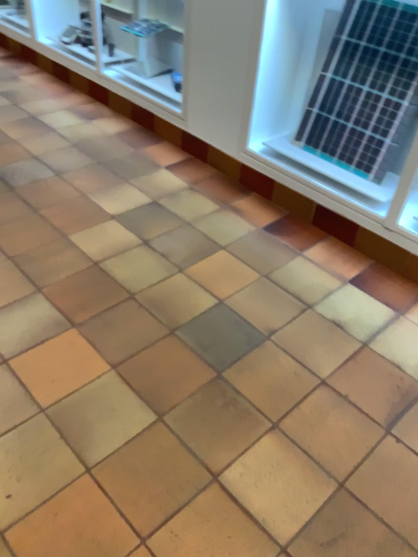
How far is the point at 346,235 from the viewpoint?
86.6 inches

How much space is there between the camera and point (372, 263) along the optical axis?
6.95ft

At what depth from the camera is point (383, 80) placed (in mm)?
2068

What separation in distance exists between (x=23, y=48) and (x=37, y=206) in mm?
2426

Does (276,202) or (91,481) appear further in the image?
(276,202)

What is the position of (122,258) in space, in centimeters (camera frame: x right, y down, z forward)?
(-37, -6, 200)

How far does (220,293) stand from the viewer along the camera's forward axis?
1884mm

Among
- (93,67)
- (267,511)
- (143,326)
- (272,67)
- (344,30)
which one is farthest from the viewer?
(93,67)

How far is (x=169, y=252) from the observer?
2066 mm

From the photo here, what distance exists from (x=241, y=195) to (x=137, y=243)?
2.28 ft

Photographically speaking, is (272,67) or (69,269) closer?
(69,269)

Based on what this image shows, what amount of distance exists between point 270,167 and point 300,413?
1.32 m

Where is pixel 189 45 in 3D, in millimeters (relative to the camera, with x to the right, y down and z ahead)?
(-98, -1187, 2451)

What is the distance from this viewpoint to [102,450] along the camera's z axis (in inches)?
52.8

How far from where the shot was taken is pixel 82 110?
316 centimetres

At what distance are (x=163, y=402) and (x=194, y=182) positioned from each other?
4.59ft

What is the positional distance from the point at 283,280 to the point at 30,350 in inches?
40.2

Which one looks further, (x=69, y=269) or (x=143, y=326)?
(x=69, y=269)

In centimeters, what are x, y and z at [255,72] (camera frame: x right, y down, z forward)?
(22, -95, 221)

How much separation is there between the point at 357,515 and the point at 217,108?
1984mm

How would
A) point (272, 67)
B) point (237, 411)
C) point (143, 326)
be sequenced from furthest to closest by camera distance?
1. point (272, 67)
2. point (143, 326)
3. point (237, 411)

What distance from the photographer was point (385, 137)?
6.85 feet

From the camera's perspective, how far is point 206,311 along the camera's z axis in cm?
181
